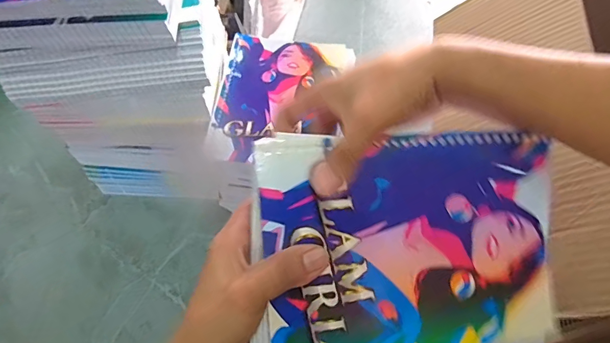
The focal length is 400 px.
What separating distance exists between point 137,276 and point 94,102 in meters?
0.252

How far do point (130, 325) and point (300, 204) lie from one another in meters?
0.426

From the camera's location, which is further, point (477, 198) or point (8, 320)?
point (8, 320)

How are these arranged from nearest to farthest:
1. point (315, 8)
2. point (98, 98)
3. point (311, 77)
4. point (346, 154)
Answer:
point (346, 154) < point (98, 98) < point (311, 77) < point (315, 8)

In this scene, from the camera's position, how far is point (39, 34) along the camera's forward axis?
1.329 ft

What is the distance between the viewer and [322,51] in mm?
544

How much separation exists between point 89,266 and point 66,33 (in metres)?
0.339

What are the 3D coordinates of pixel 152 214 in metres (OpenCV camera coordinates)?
(-0.232, 0.067, 0.643)

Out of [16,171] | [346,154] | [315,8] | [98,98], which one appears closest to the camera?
[346,154]

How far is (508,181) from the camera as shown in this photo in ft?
0.873

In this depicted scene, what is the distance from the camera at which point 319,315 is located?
9.56 inches

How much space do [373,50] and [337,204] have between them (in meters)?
0.602

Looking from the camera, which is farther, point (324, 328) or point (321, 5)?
point (321, 5)

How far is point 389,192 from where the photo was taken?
0.834ft

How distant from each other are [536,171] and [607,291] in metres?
0.098

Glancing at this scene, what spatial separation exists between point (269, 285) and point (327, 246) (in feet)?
0.144

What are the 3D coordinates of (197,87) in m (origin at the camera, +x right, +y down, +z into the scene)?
(-0.112, -0.089, 0.448)

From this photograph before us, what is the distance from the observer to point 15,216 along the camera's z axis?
0.647 meters

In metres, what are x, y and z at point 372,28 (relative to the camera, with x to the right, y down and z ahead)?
(0.140, -0.287, 0.814)

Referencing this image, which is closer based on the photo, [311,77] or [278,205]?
[278,205]

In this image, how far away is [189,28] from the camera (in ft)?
1.371

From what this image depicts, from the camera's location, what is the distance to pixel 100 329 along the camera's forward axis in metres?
0.555

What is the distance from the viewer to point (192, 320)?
247 millimetres
